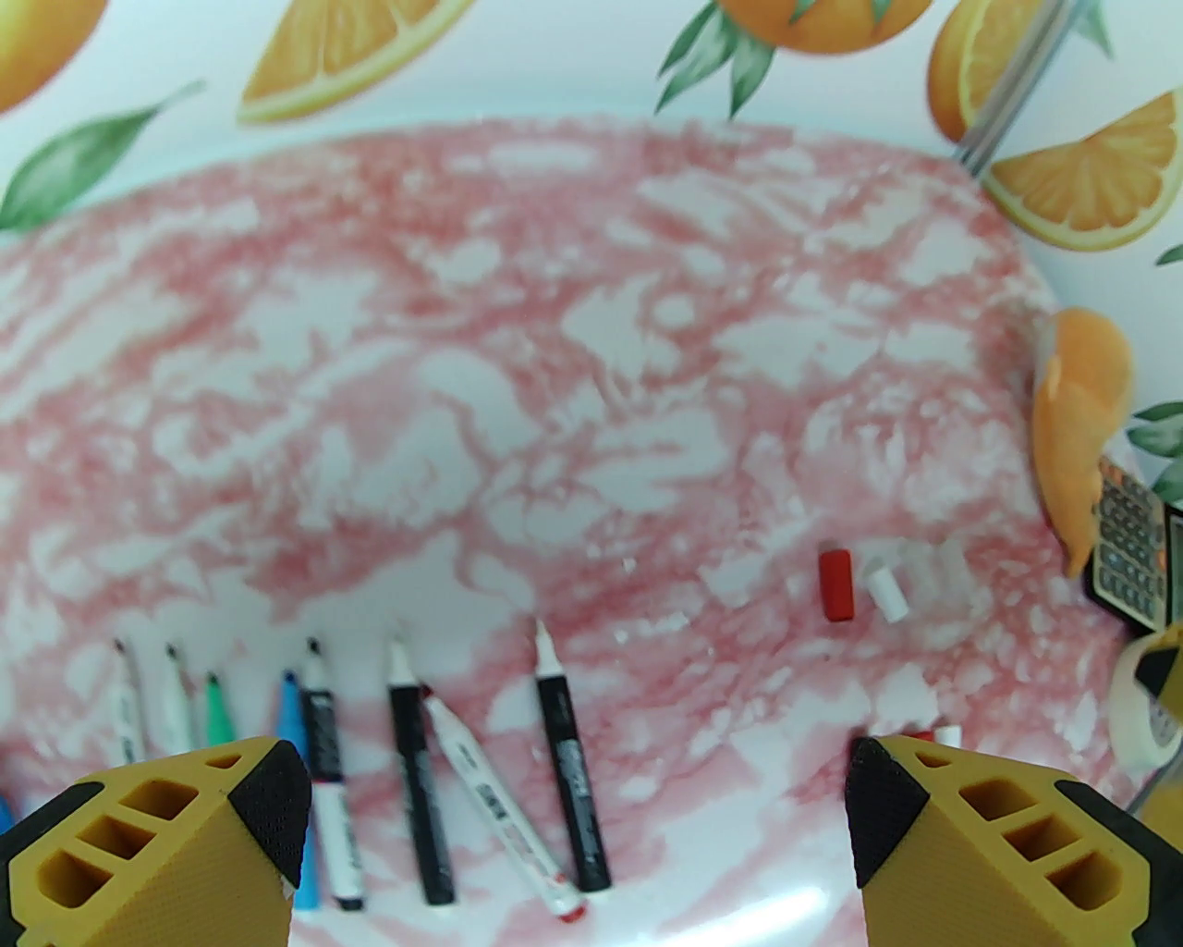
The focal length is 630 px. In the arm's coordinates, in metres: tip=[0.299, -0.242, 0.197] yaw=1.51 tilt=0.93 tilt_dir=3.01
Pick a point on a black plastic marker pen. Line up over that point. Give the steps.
Black plastic marker pen: at (593, 876)
Going straight down, the gripper lands at: (500, 759)
Gap right in the image ≈ 0.041 m
Gap up in the image ≈ -0.057 m
Image right, in the arm's axes = (cos(yaw), sin(yaw)) = (cos(1.51), sin(1.51)) = (0.061, 0.998)
Image up, in the arm's axes = (-sin(yaw), cos(yaw)) = (-0.998, 0.061)
Move = gap right × image right + gap up × image up = 0.041 × (0.061, 0.998) + (-0.057) × (-0.998, 0.061) = (0.059, 0.037) m
Goal = tip + move = (0.299, -0.242) + (0.059, 0.037) = (0.358, -0.205) m
Length of the move = √(0.059² + 0.037²) = 0.070 m
Lined up to begin with (within 0.02 m)? 0.070 ≥ 0.02, so no
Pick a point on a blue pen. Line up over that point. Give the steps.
Blue pen: at (293, 728)
Going straight down, the gripper lands at: (500, 759)
Gap right in the image ≈ -0.097 m
Gap up in the image ≈ 0.007 m
Image right, in the arm's axes = (cos(yaw), sin(yaw)) = (cos(1.51), sin(1.51)) = (0.061, 0.998)
Image up, in the arm's axes = (-sin(yaw), cos(yaw)) = (-0.998, 0.061)
Move = gap right × image right + gap up × image up = -0.097 × (0.061, 0.998) + 0.007 × (-0.998, 0.061) = (-0.013, -0.096) m
Goal = tip + move = (0.299, -0.242) + (-0.013, -0.096) = (0.286, -0.338) m
Length of the move = √((-0.013)² + (-0.096)²) = 0.097 m
Lined up to begin with (within 0.02 m)? 0.097 ≥ 0.02, so no
